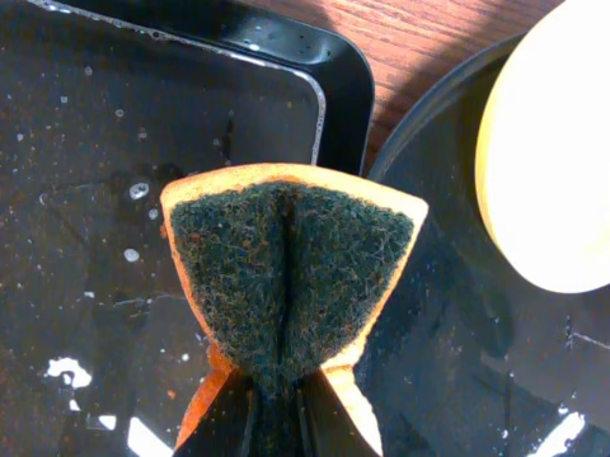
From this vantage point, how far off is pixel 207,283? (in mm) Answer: 81 mm.
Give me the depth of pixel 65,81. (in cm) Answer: 17.2 cm.
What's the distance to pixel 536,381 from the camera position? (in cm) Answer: 29.8 cm.
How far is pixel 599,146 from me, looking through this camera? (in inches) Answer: 10.7 in.
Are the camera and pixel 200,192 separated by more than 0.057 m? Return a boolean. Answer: True
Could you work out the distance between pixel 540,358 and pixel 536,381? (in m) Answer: 0.017 m.
